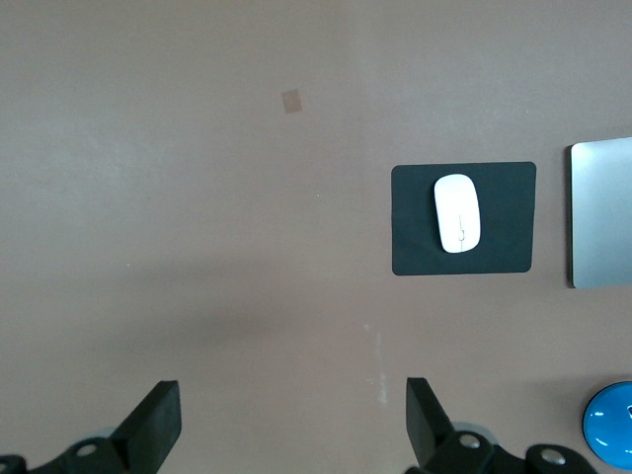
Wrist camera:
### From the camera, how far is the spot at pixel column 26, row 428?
Around 63.0 centimetres.

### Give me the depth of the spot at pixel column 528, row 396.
Around 60.1 centimetres.

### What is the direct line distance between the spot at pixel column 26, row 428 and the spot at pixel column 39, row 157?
Around 44.5 centimetres.

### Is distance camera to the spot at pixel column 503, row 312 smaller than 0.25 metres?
No.

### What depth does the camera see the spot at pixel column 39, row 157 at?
Around 56.0 centimetres.

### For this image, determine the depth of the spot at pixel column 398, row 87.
Around 53.3 centimetres.

